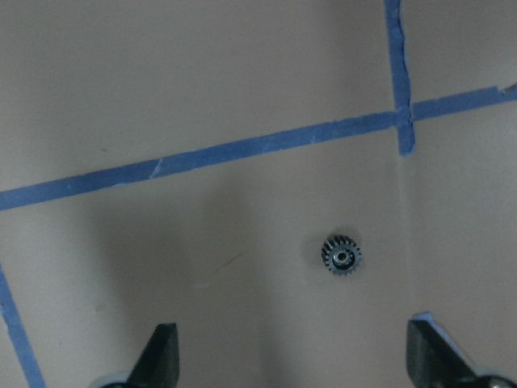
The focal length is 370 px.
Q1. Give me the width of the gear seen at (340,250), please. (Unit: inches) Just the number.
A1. 0.9

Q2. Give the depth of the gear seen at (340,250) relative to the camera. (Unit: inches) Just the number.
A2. 8.6

